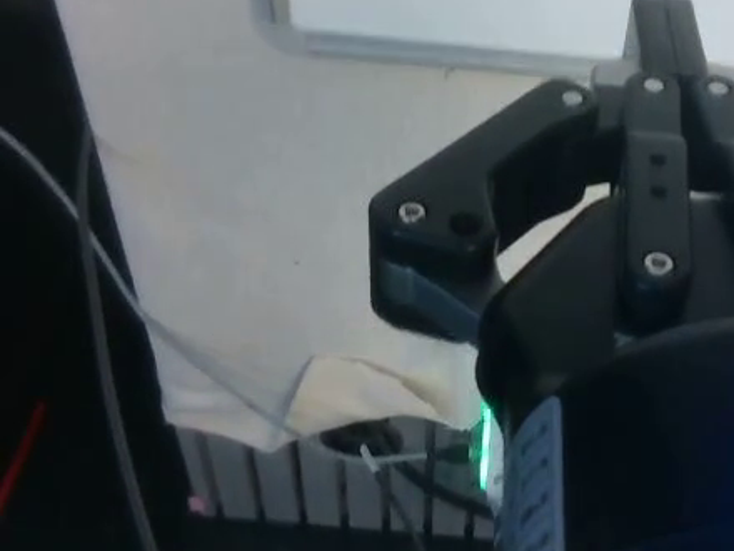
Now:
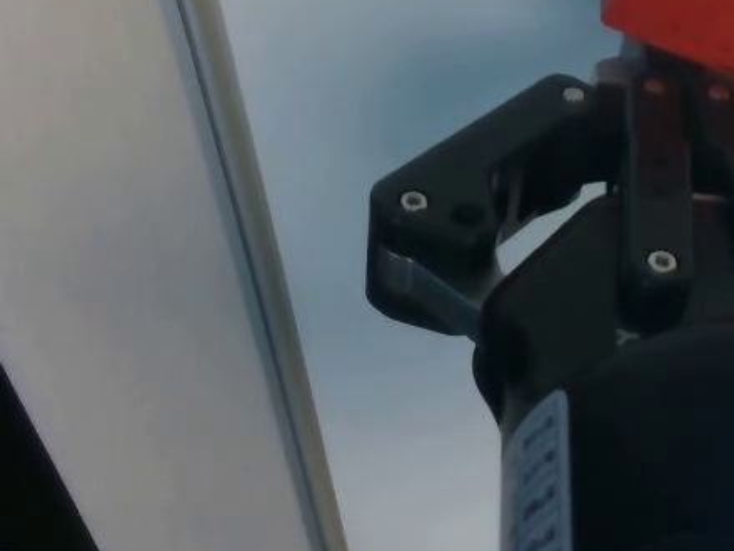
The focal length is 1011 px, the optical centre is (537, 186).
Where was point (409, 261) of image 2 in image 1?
moved
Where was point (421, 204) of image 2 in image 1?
moved
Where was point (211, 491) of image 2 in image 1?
out of view
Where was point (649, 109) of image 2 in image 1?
moved
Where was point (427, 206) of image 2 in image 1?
moved
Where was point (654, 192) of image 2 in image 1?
moved
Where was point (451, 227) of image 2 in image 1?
moved
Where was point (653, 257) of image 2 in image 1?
moved
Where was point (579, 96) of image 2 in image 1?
moved
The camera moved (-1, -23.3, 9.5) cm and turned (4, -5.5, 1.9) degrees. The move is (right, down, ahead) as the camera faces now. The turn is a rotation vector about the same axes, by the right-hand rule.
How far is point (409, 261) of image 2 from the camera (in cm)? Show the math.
Same point in image 1: it moved, so can't triangulate
Depth by eye: about 16.0 cm
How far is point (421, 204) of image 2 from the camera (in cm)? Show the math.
Same point in image 1: it moved, so can't triangulate
Depth by eye: about 16.2 cm
